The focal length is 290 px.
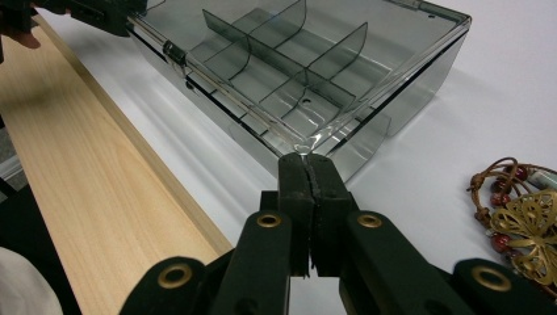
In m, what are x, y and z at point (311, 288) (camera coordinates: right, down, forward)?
(0.016, 0.061, 0.132)

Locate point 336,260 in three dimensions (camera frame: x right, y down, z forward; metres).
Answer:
(0.015, 0.027, 0.073)

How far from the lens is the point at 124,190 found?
203mm

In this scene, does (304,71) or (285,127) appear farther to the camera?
(304,71)

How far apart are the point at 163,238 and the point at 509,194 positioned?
193 mm

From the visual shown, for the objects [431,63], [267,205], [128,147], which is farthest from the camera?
[128,147]

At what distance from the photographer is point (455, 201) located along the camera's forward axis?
14.4 centimetres

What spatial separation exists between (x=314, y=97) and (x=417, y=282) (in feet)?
0.49

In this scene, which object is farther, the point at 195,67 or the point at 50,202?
the point at 50,202

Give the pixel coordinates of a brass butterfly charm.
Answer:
(524,217)

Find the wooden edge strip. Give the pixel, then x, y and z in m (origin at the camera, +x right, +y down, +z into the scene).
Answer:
(84, 197), at (-0.140, 0.029, 0.205)

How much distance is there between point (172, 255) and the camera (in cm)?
17.1

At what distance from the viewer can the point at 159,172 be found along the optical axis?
20.4 centimetres

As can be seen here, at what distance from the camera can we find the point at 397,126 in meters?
0.16

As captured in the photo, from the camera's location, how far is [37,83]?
29.5cm

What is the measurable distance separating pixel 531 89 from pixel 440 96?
0.05 meters

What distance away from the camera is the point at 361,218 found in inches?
2.69

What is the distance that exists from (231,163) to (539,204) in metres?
0.16

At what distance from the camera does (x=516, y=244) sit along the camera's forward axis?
121 mm
